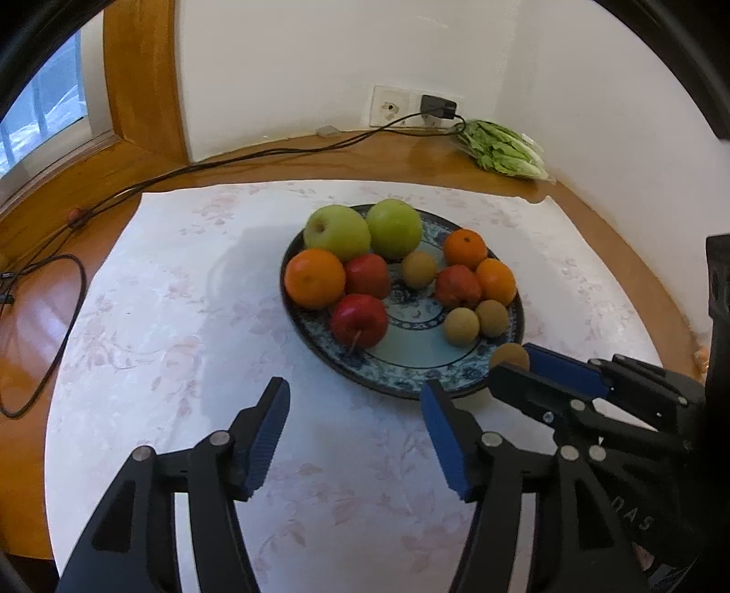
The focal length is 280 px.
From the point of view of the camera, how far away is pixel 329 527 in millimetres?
106

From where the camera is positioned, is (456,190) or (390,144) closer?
(456,190)

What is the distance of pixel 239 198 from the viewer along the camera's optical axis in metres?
0.262

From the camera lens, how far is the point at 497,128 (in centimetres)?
40.0

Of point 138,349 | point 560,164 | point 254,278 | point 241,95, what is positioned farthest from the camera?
point 560,164

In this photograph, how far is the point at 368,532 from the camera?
4.17 inches

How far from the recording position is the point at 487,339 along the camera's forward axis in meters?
0.176

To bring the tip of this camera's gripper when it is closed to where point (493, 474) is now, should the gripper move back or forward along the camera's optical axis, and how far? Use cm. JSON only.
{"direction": "back", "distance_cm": 7.2}

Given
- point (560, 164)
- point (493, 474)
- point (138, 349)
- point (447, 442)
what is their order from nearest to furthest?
1. point (493, 474)
2. point (447, 442)
3. point (138, 349)
4. point (560, 164)

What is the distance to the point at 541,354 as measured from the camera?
0.124m

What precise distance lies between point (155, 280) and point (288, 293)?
4.92 inches

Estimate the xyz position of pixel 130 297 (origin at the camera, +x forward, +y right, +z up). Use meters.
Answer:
(0.168, -0.176, 0.011)

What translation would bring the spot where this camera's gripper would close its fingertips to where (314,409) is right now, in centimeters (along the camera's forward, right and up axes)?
(1.2, -2.1, -1.8)

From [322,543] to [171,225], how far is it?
0.942 ft

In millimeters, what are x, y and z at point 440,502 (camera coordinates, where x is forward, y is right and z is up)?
(117, 45, -100)

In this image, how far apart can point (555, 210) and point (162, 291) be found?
51.2 cm

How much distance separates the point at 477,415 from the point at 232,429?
13.7 cm

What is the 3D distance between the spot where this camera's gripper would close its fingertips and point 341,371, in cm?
1.0

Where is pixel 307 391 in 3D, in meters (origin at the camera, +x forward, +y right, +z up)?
(0.149, -0.026, -0.044)

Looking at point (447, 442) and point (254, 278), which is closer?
point (447, 442)

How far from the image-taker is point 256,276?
7.67 inches

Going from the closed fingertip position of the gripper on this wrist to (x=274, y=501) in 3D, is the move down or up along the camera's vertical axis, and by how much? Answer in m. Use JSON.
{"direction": "down", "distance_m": 0.059}

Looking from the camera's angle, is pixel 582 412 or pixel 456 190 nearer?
pixel 582 412

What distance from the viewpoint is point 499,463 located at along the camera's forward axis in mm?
62

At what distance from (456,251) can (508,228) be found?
144 millimetres

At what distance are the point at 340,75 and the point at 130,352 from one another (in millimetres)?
490

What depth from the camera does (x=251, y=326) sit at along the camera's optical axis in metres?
0.169
